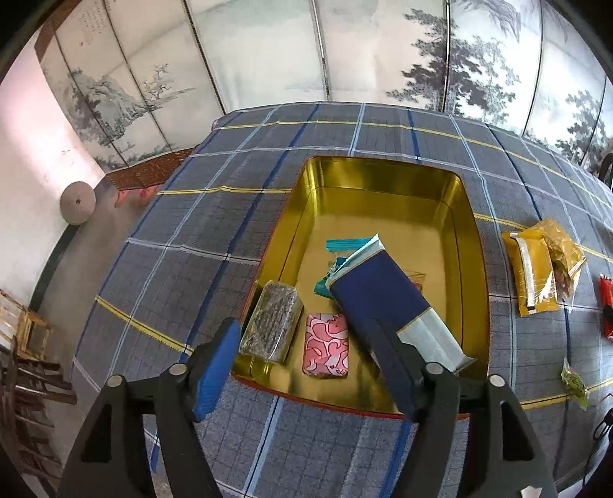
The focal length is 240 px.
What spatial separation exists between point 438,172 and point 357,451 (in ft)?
0.902

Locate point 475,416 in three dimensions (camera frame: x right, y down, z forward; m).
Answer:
(0.061, 0.056, 0.054)

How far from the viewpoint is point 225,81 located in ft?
2.582

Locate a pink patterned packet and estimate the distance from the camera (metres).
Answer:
(326, 344), 0.160 metres

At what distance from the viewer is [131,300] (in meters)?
0.240

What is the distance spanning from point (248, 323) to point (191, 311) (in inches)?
3.72

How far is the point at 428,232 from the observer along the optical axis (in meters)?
0.231

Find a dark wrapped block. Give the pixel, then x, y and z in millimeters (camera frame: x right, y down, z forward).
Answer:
(270, 321), at (-25, 44, 165)

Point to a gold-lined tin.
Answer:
(387, 179)

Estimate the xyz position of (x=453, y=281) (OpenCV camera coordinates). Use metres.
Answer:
(0.143, 0.020, 0.196)

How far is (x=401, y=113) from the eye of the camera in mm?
400

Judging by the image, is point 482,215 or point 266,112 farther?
point 266,112

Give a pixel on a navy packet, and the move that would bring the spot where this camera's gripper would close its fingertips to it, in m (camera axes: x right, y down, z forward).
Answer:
[377,295], offset (0.052, -0.010, 0.032)

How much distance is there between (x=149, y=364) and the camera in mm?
191

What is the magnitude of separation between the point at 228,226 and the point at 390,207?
19.5 centimetres

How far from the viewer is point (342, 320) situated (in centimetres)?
17.1

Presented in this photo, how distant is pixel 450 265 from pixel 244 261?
0.214m

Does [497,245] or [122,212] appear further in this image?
[122,212]

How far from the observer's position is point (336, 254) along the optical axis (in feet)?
0.670

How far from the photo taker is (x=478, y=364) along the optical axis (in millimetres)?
119

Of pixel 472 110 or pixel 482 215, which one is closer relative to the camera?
pixel 482 215
